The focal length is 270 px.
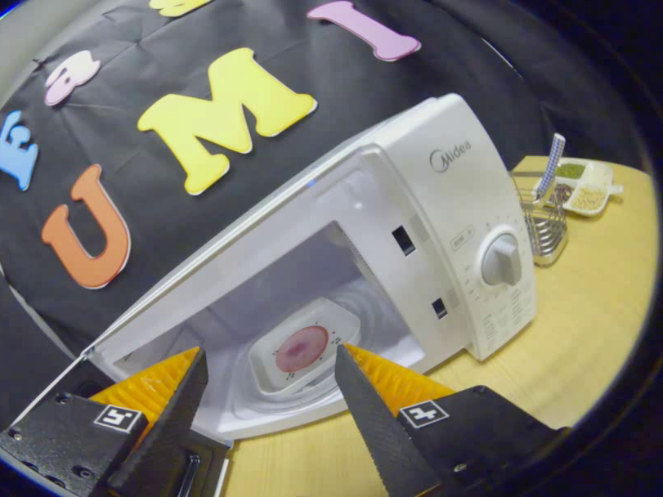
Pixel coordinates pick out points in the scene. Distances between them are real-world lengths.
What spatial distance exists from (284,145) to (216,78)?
0.243 meters

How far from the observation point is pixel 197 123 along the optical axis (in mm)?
439

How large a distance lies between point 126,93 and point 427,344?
79.7 centimetres

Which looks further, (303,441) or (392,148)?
(303,441)

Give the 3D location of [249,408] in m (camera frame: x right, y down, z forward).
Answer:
(-0.083, 0.220, 0.250)

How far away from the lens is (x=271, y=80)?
0.436m

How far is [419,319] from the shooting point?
190mm

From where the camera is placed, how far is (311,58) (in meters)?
0.429

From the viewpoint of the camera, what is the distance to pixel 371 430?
0.082m

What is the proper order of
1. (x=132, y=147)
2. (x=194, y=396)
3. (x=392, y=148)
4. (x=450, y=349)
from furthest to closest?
(x=132, y=147) → (x=450, y=349) → (x=392, y=148) → (x=194, y=396)

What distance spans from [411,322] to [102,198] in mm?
681

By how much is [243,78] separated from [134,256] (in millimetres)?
531

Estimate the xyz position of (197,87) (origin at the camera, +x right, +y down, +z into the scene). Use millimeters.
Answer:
(-264, -413, 419)

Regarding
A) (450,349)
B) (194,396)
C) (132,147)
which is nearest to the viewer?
(194,396)

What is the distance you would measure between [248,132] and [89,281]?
613mm

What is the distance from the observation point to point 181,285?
14.0 cm

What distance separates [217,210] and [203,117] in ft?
0.777

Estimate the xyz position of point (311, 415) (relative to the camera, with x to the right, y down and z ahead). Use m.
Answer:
(-0.007, 0.200, 0.226)

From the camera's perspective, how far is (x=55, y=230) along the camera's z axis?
1.372 ft

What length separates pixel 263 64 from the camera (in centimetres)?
42.3

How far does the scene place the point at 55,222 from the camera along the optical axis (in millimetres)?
414

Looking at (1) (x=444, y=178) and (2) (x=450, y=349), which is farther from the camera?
(2) (x=450, y=349)

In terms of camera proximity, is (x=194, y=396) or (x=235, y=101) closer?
(x=194, y=396)
